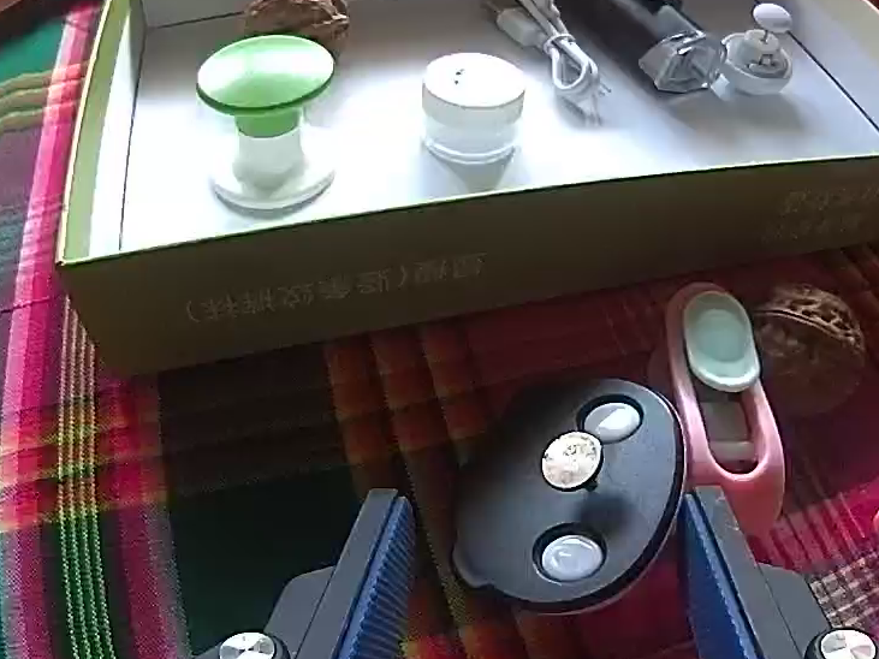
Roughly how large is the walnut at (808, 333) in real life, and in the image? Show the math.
Real size: about 2.7 cm
Edge pixels: (798, 284), (826, 412)
Size in pixels = sqrt((826 - 798)^2 + (412 - 284)^2) = 131 px
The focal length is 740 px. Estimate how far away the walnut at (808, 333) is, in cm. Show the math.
Distance = focal length * real size / size in pixels = 740 * 2.7 / 131 = 15.3 cm
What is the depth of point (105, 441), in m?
0.129
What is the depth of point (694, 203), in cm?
15.3
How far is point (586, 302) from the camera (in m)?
0.168
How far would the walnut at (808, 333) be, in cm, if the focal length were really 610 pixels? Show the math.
Distance = focal length * real size / size in pixels = 610 * 2.7 / 131 = 12.6 cm
